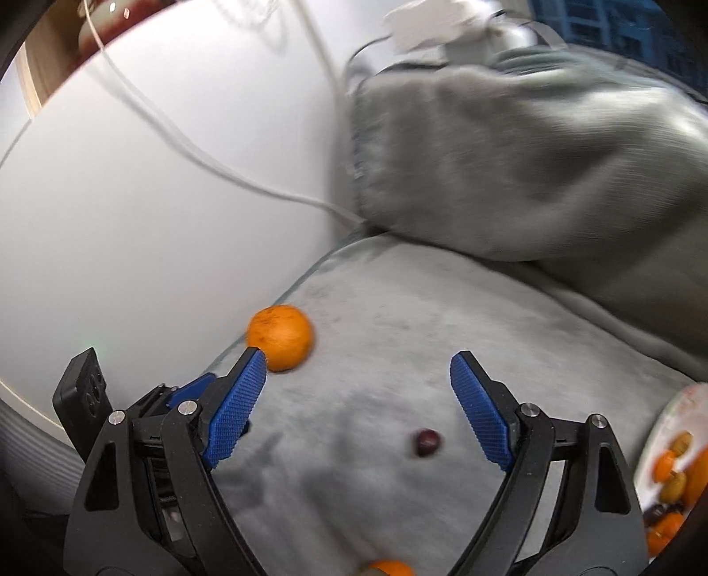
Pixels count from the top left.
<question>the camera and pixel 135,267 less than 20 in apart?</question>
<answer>yes</answer>
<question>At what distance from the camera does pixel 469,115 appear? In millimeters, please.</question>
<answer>178 mm</answer>
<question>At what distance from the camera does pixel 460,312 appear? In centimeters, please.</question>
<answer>24.5 cm</answer>
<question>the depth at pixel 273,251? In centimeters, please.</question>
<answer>32.8 cm</answer>
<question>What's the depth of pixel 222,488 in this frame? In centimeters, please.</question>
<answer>18.7 cm</answer>
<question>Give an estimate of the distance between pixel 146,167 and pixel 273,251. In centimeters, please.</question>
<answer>18.7 cm</answer>
